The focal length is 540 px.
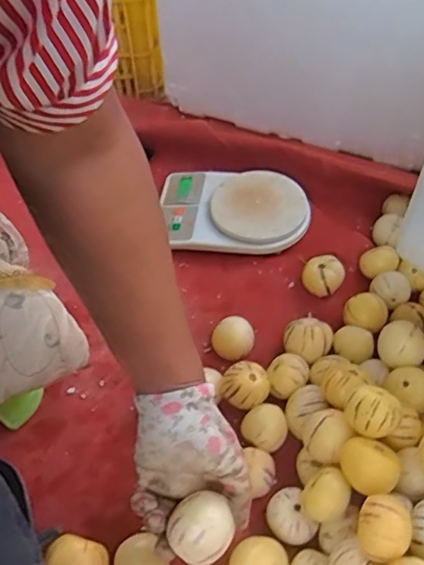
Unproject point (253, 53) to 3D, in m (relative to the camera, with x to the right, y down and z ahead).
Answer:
(0.067, -0.369, 0.878)

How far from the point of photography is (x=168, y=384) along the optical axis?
432 millimetres

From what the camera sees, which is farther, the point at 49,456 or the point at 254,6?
the point at 254,6

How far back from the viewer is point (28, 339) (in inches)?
19.64

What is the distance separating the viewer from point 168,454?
1.449ft

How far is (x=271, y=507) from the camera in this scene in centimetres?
50.9

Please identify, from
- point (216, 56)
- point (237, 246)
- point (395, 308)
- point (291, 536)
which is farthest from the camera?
point (216, 56)

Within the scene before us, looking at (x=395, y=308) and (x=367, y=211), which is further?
(x=367, y=211)

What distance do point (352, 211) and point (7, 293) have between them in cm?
50.6

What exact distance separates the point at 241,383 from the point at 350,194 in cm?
36.7

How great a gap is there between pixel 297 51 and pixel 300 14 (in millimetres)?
53

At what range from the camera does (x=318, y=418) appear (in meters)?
0.518

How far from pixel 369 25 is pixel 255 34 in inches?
8.68

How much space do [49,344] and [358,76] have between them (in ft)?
1.807

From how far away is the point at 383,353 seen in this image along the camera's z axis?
0.589 metres

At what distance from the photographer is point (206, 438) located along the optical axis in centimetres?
42.9

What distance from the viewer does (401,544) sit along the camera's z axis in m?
0.407

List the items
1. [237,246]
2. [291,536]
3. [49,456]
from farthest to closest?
[237,246], [49,456], [291,536]

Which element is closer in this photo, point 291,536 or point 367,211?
point 291,536

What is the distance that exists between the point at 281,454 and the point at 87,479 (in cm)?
20.0

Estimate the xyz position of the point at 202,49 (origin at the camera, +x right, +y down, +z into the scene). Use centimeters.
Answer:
(-1.5, -39.4, 92.8)

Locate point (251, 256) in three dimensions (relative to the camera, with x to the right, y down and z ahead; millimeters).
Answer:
(56, -36, 755)

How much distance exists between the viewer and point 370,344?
0.620 m
